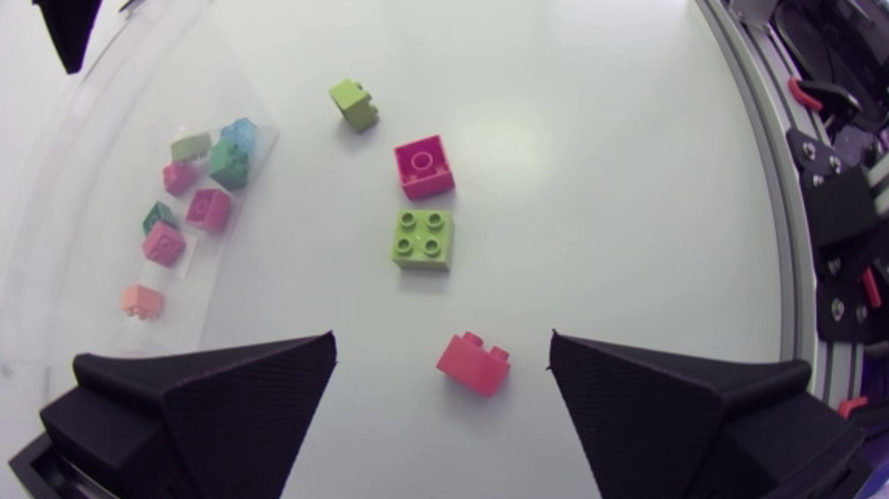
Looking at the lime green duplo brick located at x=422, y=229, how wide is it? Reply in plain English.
About 3.3 centimetres, judging by the image.

